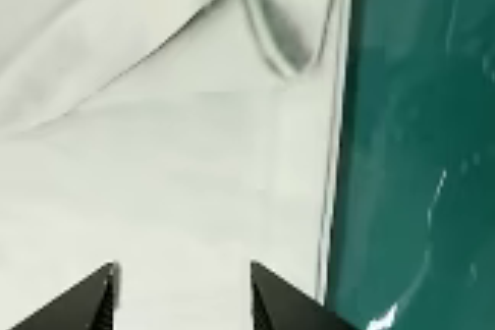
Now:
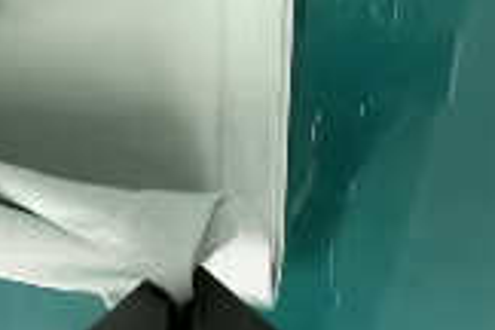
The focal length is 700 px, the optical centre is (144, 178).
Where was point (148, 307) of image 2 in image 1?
on the gripper
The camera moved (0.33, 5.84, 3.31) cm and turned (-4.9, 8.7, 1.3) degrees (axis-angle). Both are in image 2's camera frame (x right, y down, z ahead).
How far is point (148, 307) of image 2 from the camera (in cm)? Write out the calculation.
In image 1: it moves with the camera, so can't triangulate
Depth by eye ≈ 13.8 cm
